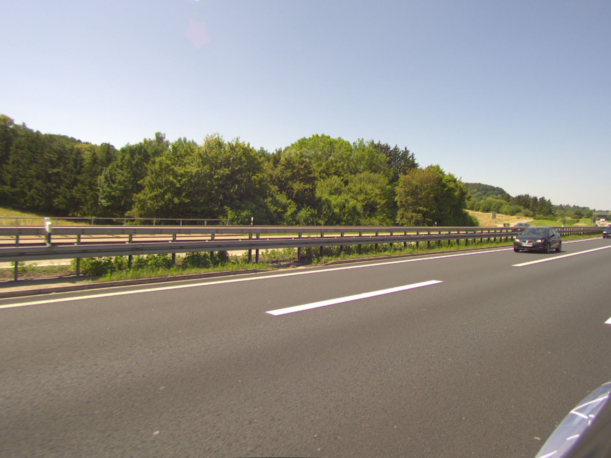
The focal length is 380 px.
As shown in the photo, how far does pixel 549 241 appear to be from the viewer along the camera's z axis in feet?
70.6

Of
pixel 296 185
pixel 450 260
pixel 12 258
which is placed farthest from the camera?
pixel 296 185

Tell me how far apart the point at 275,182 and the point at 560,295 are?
3415 centimetres

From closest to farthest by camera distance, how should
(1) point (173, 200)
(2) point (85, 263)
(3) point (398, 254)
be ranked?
(2) point (85, 263)
(3) point (398, 254)
(1) point (173, 200)

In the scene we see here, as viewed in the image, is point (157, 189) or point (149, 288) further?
point (157, 189)

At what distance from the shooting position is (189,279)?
10070 mm

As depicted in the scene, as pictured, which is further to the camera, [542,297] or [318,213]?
[318,213]

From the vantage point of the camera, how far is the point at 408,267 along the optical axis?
13828 millimetres

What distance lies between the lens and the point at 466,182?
6666 cm

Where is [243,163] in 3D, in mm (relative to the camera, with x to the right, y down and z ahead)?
(-6119, -6115, 36534)

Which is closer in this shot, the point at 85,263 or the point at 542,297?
the point at 542,297

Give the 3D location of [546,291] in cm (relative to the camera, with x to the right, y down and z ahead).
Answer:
(539, 134, 894)

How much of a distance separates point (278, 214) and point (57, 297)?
3039 cm

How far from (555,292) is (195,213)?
1259 inches

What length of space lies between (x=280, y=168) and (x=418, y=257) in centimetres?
2532

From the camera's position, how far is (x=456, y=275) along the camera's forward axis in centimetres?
1160

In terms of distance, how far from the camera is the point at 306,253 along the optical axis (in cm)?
1547

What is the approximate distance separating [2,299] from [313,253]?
1044cm

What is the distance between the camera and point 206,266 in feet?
37.8

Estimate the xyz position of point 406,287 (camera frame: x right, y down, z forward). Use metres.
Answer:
(2.37, 1.34, 9.21)

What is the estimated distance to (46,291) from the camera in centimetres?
813

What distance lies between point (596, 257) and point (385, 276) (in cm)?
1323

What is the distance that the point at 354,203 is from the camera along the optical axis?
4545 centimetres
